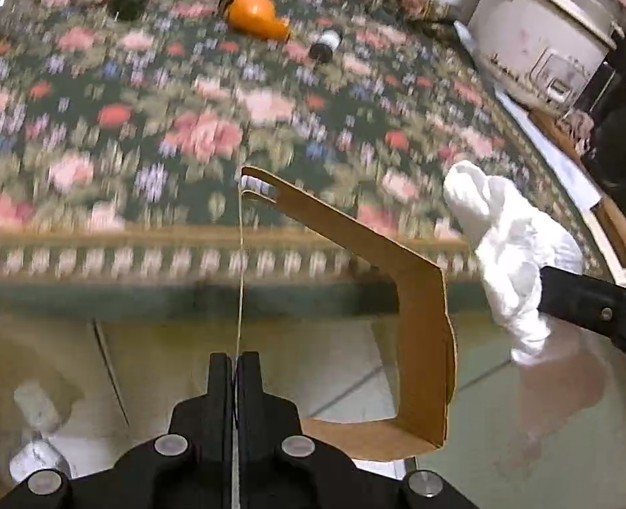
Question: How long would a straight line from pixel (337, 174) to pixel (434, 391) be? (Unit: cm)
Answer: 22.4 centimetres

Question: From this vantage point, how far off is pixel (237, 201)? (Unit: cm)
Answer: 27.9 centimetres

Question: Please compare pixel (434, 391) and pixel (199, 16) and say which is nearer to the camera.
Answer: Pixel (434, 391)

